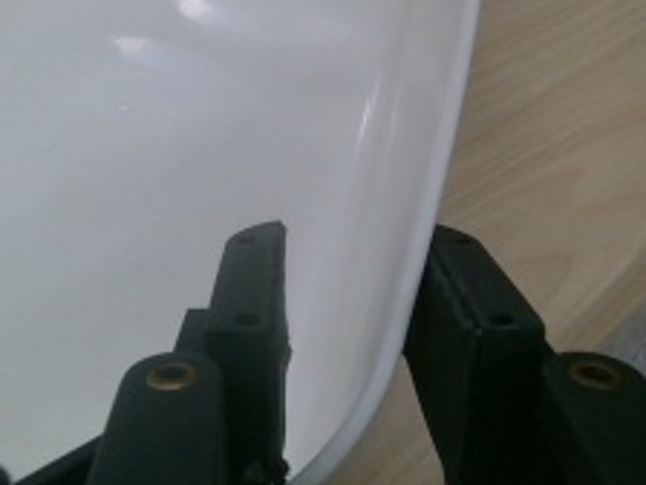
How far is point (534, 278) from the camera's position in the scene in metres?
0.202

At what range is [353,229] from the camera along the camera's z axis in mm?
204

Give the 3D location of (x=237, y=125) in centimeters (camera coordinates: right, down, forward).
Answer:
(-3.1, -4.2, 22.3)

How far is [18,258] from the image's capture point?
19.0 centimetres

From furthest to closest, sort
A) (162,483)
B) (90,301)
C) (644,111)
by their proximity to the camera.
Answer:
1. (644,111)
2. (90,301)
3. (162,483)

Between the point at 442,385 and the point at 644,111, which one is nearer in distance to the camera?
the point at 442,385

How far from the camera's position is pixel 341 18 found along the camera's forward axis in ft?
0.842

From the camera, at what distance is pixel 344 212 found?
20.8 cm

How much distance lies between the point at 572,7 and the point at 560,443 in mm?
252

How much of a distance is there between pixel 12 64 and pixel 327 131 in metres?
0.122

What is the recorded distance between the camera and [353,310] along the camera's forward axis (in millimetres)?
186

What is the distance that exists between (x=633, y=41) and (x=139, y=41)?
20.1cm

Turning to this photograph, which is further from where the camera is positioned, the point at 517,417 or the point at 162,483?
the point at 517,417

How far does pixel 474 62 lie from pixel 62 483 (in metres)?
0.226

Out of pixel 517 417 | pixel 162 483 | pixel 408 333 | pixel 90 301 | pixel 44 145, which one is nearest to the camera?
pixel 162 483

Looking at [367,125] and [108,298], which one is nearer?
[108,298]

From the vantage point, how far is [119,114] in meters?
0.222

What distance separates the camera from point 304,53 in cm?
24.4

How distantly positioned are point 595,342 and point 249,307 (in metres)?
0.146

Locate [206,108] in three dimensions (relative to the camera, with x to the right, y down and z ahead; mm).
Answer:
(-43, -49, 226)

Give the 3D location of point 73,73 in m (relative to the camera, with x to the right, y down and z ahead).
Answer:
(-0.094, -0.063, 0.229)

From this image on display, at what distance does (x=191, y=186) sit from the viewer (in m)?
0.208
